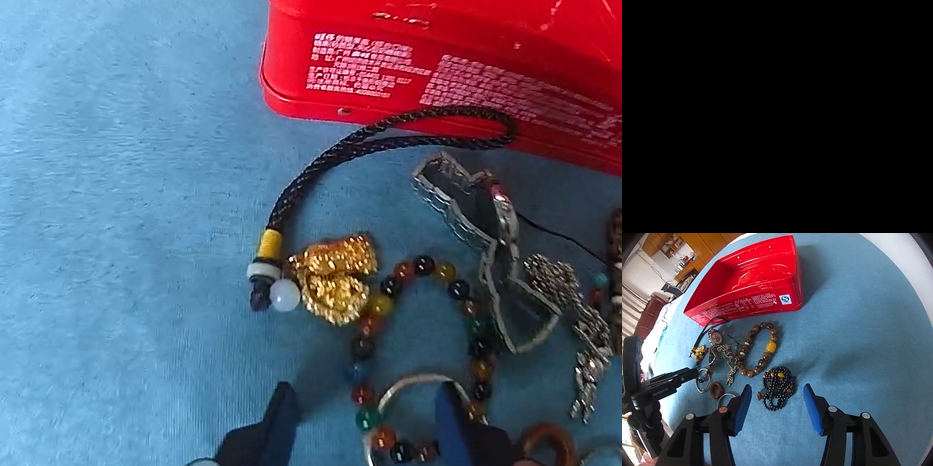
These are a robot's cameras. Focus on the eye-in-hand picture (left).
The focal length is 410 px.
(1) How wide does the gold charm at <335, 276> measure? In mm, please. Use a full sentence.
Solution: Edge to edge, the gold charm at <335, 276> spans 28 millimetres.
